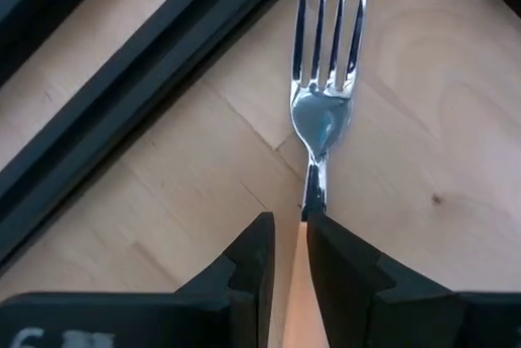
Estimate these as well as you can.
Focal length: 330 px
The off-center distance of the fork at (323, 97) from the gripper centerline is 0.015 m right.
The approach depth from the fingertips to the fork at (323, 97) is about 0.026 m.
The vertical component of the fork at (323, 97)'s offset from the gripper axis, in the wrist image, is 0.039 m up.
